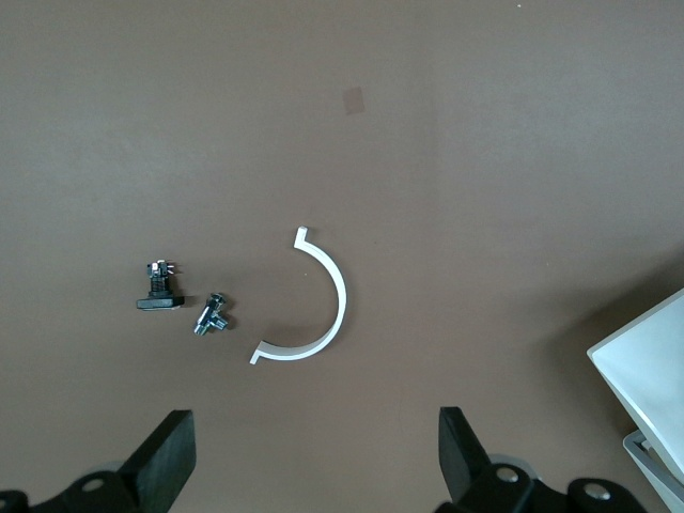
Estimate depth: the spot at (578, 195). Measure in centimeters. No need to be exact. About 50 centimeters
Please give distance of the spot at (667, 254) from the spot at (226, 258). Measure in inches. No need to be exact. About 22 inches
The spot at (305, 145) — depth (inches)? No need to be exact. About 20 inches
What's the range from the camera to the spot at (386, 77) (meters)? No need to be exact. About 0.49 meters
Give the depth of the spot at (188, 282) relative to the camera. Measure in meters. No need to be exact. About 0.56 meters
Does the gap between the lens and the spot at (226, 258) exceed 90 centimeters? No
